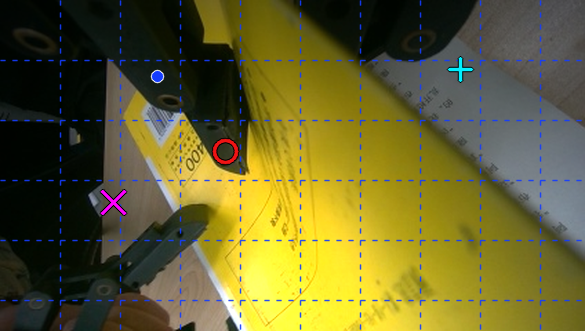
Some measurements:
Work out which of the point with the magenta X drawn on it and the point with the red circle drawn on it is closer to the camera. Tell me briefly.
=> Pretty sure it's the point with the red circle drawn on it.
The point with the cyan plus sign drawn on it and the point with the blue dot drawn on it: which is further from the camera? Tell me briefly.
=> That would be the point with the cyan plus sign drawn on it.
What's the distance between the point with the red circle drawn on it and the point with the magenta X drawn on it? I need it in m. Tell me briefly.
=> My estimate is 0.309 m.
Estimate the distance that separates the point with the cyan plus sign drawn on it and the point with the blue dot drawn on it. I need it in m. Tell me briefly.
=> Close to 0.125 m.
